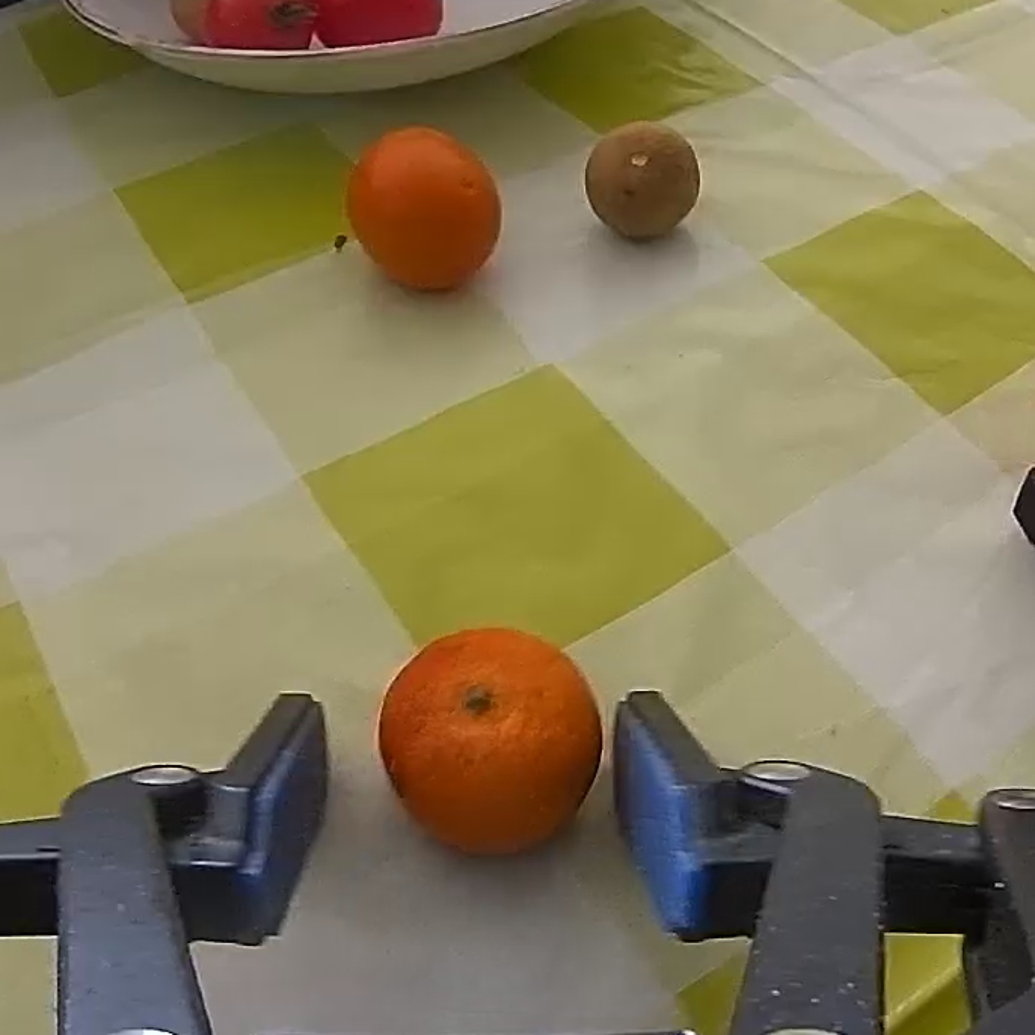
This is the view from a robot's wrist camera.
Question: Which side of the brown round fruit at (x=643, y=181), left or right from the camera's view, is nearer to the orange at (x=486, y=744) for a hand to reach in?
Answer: left

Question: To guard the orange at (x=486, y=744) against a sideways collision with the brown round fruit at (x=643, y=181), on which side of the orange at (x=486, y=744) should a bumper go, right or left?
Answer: right

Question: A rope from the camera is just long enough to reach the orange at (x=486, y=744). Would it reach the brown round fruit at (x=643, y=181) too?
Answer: no

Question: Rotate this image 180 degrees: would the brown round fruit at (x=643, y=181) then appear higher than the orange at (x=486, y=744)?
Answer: no

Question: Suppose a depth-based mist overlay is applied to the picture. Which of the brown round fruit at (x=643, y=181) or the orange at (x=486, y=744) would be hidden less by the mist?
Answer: the orange

